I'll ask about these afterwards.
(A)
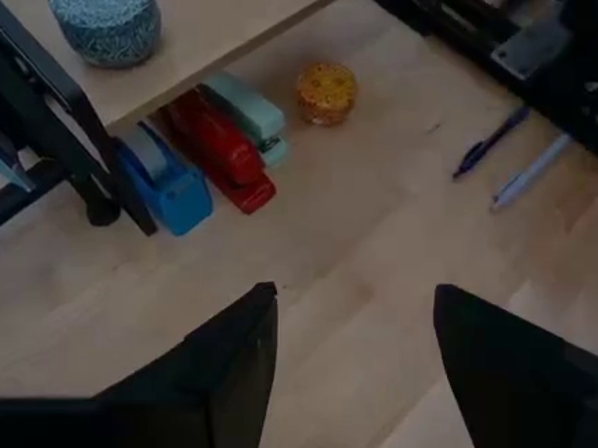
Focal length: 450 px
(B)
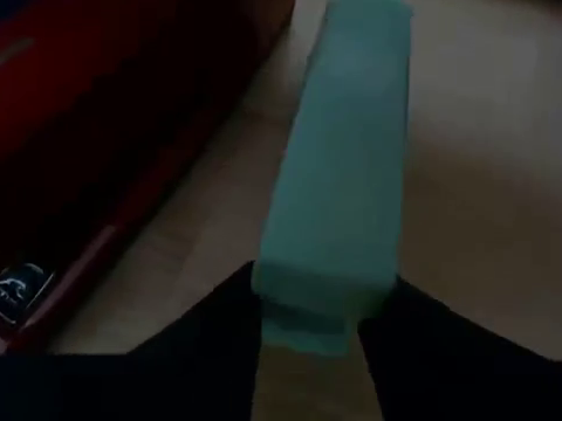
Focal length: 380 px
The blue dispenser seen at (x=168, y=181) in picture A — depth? Around 38.2cm.
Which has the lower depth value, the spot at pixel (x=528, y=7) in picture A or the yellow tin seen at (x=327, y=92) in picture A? Closer: the yellow tin seen at (x=327, y=92) in picture A
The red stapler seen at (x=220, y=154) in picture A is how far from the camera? Maybe 39.4cm.
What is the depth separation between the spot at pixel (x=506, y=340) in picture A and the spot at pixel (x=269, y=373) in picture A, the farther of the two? The spot at pixel (x=269, y=373) in picture A is farther by 2.0cm.
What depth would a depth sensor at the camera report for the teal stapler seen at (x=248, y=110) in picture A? Roughly 41.9cm from the viewpoint.
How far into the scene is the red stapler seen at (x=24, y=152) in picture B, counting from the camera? Approximately 8.7cm.
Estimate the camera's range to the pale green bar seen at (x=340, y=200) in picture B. Somewhere near 8.2cm.
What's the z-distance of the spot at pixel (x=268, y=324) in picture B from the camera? The spot at pixel (x=268, y=324) in picture B sits about 9.2cm away.
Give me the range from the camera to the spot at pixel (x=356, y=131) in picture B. 9.2cm from the camera.
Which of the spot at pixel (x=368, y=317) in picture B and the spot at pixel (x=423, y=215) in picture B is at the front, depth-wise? Closer: the spot at pixel (x=368, y=317) in picture B
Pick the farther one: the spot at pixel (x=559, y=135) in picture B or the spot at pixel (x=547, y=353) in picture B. The spot at pixel (x=559, y=135) in picture B sits farther back.
